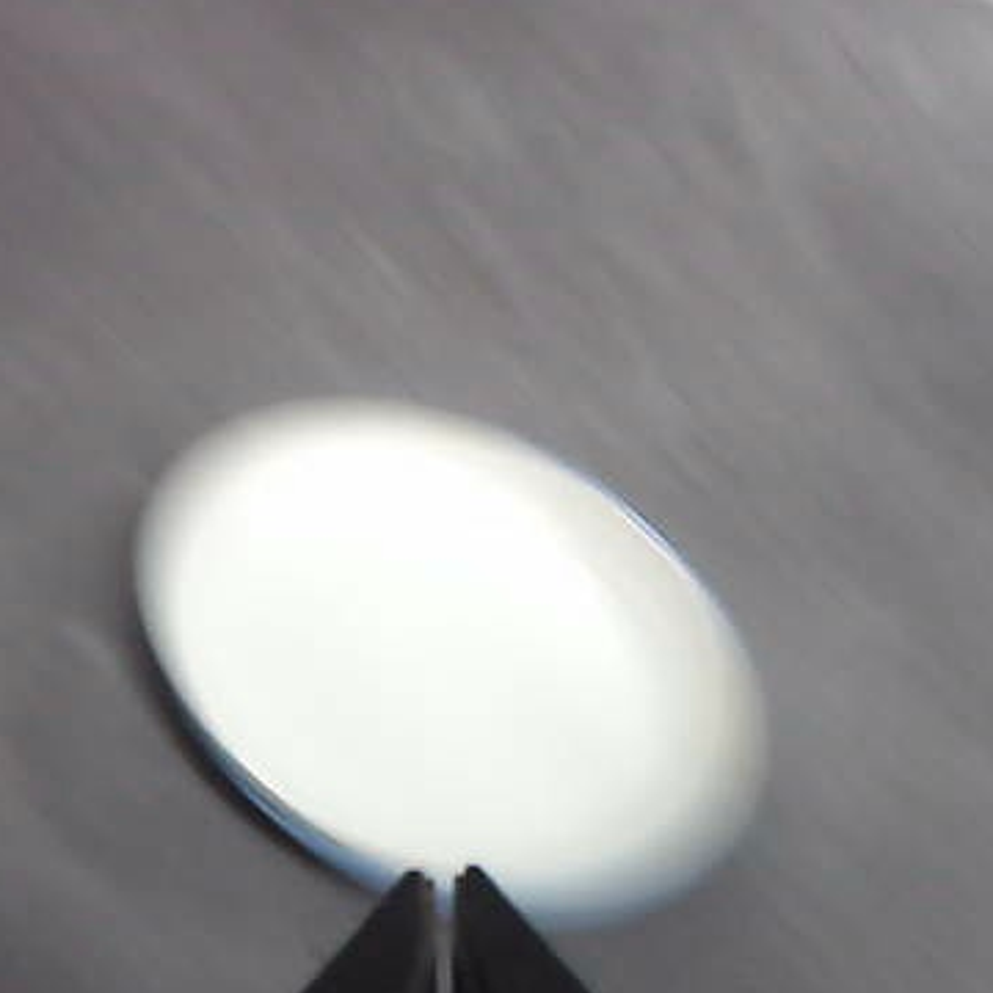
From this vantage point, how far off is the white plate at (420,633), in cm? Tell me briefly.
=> Seen from the camera, the white plate at (420,633) lies at a depth of 45.2 centimetres.
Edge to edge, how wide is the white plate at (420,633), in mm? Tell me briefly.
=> The white plate at (420,633) has a width of 247 millimetres.
